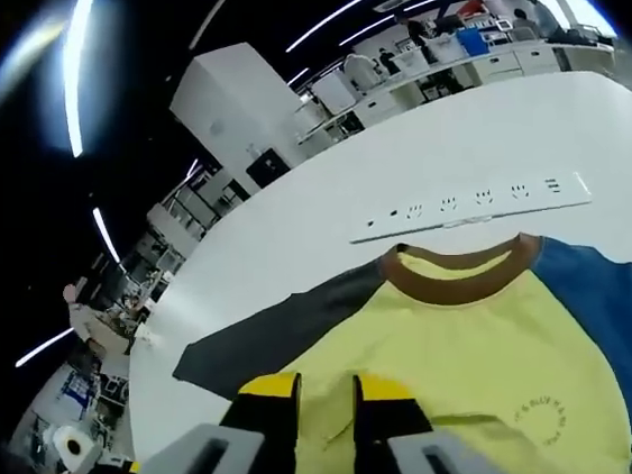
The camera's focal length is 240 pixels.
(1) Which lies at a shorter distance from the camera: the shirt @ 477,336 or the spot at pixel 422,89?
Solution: the shirt @ 477,336
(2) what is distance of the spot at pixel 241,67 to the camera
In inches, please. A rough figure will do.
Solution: 92 inches
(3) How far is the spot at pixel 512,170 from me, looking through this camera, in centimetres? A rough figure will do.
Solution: 20 centimetres
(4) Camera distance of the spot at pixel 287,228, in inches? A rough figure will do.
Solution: 20 inches
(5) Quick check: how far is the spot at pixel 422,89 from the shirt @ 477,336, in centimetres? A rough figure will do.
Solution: 471 centimetres
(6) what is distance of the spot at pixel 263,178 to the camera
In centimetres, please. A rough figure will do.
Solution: 264 centimetres
